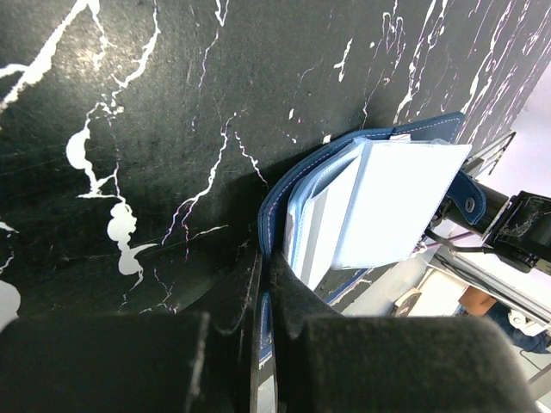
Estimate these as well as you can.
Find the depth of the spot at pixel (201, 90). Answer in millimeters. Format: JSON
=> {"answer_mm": 92}
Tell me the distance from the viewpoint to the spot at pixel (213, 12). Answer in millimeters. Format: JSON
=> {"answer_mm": 83}
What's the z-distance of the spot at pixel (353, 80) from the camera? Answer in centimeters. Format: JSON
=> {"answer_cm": 14.4}
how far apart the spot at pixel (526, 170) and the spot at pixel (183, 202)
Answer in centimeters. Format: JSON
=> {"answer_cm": 74.7}
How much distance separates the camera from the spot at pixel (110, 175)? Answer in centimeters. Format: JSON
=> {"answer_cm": 8.5}
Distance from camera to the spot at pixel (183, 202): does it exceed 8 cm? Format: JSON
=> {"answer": true}
